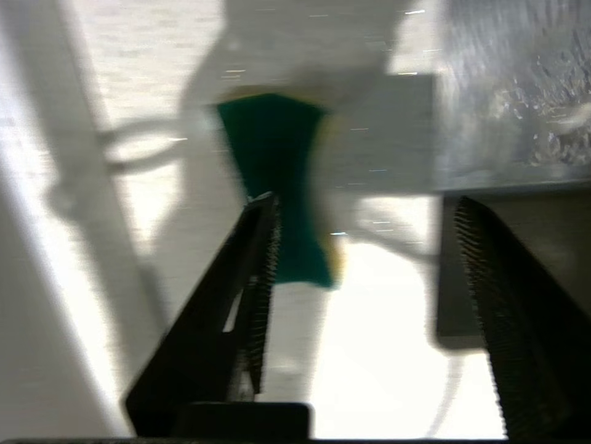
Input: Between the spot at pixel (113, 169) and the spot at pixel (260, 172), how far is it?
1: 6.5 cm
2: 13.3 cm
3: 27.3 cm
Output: 1: 6.5 cm
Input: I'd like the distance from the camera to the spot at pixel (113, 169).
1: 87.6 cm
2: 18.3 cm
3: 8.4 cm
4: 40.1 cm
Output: 2: 18.3 cm
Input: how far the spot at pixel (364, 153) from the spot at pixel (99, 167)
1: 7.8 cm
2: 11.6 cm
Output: 2: 11.6 cm
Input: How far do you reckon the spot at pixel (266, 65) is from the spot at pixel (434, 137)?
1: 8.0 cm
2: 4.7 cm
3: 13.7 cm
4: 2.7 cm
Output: 1: 8.0 cm
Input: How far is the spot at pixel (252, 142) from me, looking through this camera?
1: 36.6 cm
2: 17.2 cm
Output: 2: 17.2 cm
